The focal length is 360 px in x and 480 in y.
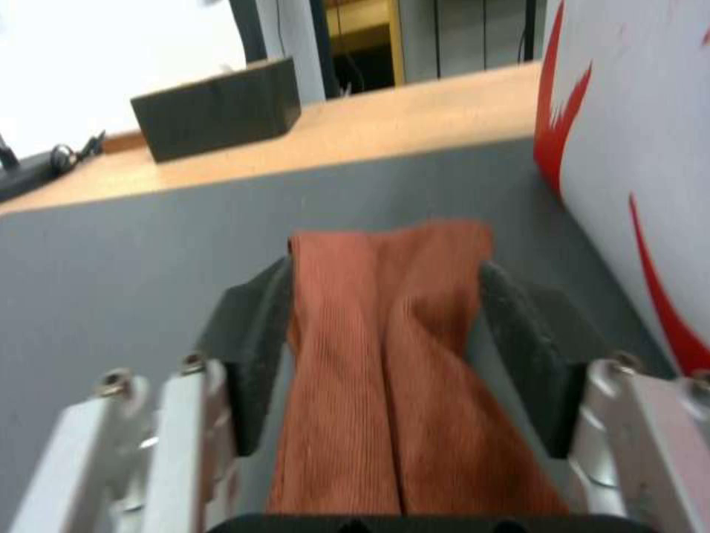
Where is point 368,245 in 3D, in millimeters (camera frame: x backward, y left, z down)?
(-217, -8, -9)

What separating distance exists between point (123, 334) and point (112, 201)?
29.5 centimetres

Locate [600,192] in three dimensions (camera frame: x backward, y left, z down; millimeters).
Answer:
(-179, -122, -28)

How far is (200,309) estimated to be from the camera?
25.5 centimetres

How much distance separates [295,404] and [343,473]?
0.029 m

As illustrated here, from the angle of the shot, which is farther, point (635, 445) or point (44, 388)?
point (44, 388)

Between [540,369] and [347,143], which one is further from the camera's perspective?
[347,143]

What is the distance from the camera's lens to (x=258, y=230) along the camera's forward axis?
0.325 metres

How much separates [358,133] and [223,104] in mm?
208

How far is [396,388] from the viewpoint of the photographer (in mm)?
128

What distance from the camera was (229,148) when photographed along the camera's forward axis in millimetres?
554

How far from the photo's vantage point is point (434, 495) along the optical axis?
0.104 m

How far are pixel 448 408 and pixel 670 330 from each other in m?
0.095

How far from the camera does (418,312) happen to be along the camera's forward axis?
0.158 meters

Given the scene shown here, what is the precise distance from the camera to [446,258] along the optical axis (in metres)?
0.193

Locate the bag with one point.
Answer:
(637, 110)

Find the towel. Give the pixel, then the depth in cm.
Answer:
[385, 332], 15.0 cm

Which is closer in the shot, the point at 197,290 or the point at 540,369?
the point at 540,369

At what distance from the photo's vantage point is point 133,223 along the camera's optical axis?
40.6cm
